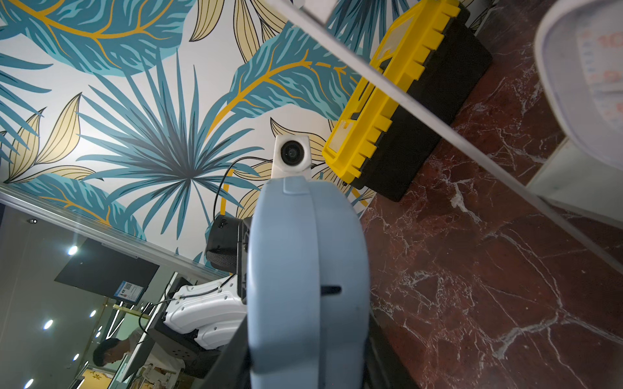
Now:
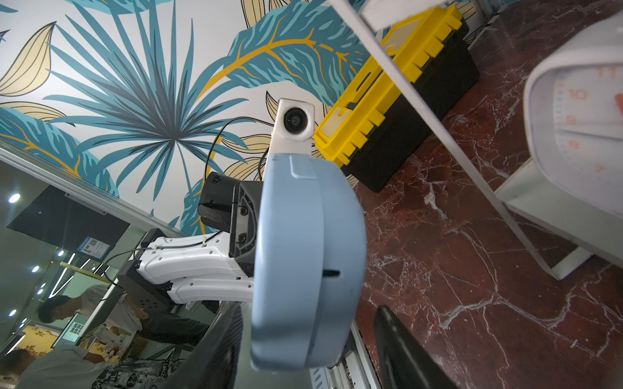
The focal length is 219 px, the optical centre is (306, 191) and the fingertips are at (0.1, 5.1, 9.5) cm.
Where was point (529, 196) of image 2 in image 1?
[573, 185]
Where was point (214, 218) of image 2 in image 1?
[222, 264]
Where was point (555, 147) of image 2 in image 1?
[597, 116]
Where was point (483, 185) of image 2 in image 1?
[510, 181]
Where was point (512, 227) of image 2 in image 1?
[561, 224]
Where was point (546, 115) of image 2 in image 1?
[574, 77]
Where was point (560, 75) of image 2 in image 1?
[582, 21]
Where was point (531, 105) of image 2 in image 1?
[548, 69]
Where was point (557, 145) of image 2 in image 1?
[600, 113]
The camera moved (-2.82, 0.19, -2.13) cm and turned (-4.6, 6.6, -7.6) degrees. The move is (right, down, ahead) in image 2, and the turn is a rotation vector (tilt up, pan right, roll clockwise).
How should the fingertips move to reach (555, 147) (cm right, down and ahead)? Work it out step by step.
In image 1: (597, 116)
Lens distortion: small
Without the rotation = (597, 116) rotated by (4.6, -6.6, 7.6) degrees = (549, 141)
Parallax in x = 549 - 555 = -6 px, too small to triangulate
Depth ≈ 13.7 cm
Right of the camera ≈ 15.6 cm
Down from the camera ≈ -2.6 cm
Offset = (right, down, depth) - fingertips = (15.6, -2.6, 13.7) - (0.1, 5.1, 9.5) = (15.5, -7.7, 4.2) cm
Between the fingers? no
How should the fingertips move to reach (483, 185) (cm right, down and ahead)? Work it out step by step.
In image 1: (510, 181)
Lens distortion: small, but non-square pixels can throw off triangulation
Depth ≈ 16.8 cm
Right of the camera = (x - centre x) * depth / focal length = (483 - 306) * 16.8 / 219 = 13.6 cm
Down from the camera = (y - centre y) * depth / focal length = (185 - 191) * 16.8 / 219 = -0.5 cm
Offset = (right, down, depth) - fingertips = (13.6, -0.5, 16.8) - (0.1, 5.1, 9.5) = (13.5, -5.6, 7.3) cm
Between the fingers? no
